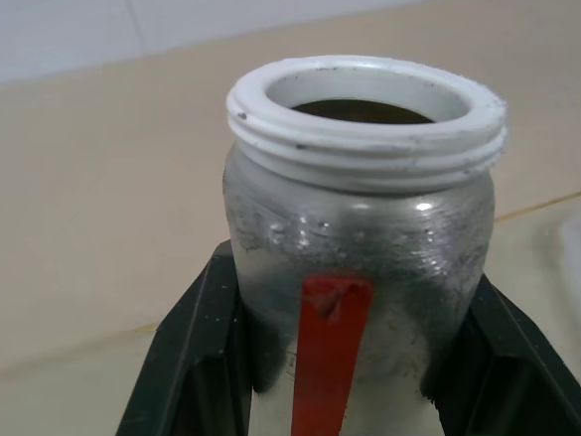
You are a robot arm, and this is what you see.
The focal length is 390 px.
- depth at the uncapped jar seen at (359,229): 0.053 meters.
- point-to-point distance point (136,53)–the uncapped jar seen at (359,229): 0.551 meters.
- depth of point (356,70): 0.067 meters.
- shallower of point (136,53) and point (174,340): Point (174,340).
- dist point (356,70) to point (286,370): 0.053 meters.
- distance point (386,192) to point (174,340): 0.039 meters.
